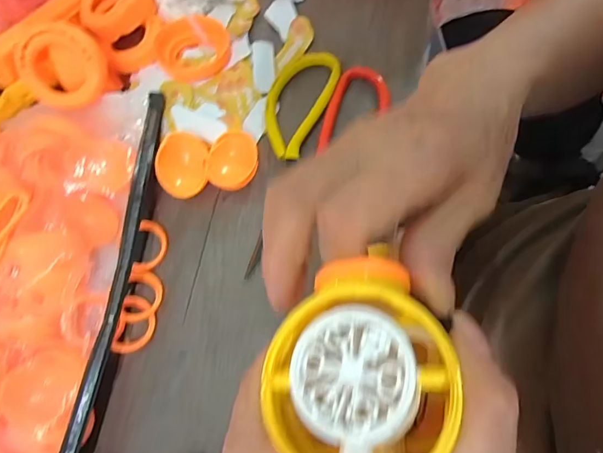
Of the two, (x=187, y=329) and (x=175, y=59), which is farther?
(x=175, y=59)

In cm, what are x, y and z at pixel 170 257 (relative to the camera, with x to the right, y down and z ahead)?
(-9.4, 2.2, 29.8)

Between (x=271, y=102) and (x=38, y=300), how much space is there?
0.691 ft

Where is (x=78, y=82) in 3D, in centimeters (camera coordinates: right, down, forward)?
(-16.3, -10.5, 30.5)

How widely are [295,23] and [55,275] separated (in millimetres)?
259

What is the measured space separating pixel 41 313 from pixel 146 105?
164 millimetres

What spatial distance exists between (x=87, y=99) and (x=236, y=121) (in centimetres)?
11.0

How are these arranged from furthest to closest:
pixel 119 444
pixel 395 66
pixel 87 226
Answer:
pixel 395 66, pixel 87 226, pixel 119 444

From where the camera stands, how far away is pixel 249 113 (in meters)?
0.321

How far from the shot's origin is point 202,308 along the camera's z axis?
0.947 feet

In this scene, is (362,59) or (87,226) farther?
(362,59)

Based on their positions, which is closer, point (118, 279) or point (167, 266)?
point (118, 279)

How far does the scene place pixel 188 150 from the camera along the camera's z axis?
300 millimetres

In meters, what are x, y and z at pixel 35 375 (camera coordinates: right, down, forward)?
(-0.153, 0.086, 0.240)

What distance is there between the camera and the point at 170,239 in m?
0.300

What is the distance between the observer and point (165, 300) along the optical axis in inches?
11.46

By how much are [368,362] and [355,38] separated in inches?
11.44

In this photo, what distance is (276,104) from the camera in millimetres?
325

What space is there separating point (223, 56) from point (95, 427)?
282 mm

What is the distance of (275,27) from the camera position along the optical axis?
35.0 centimetres

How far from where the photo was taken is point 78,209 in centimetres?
29.2

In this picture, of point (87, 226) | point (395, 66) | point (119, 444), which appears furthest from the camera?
point (395, 66)

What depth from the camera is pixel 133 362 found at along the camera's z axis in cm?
27.8
